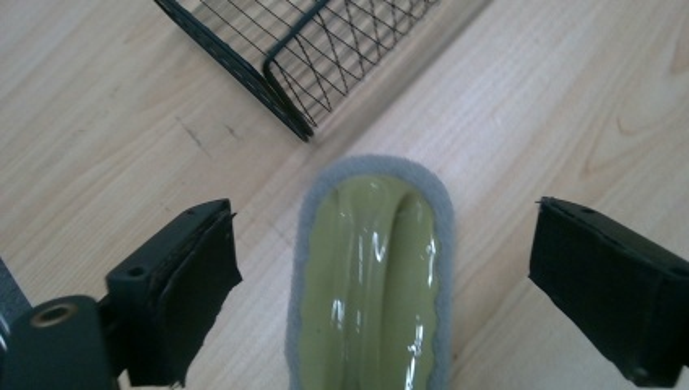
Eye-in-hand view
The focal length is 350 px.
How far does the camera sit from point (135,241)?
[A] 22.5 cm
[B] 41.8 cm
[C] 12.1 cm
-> A
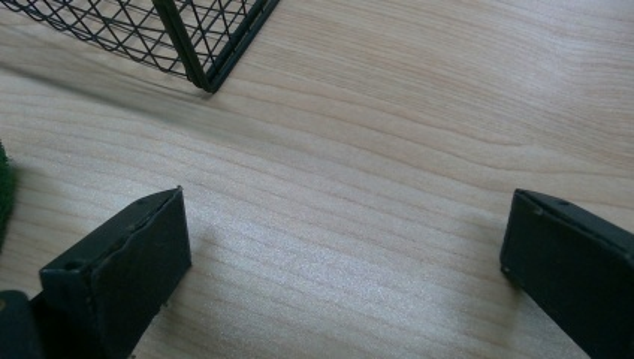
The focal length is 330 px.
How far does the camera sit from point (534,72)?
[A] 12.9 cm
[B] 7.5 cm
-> A
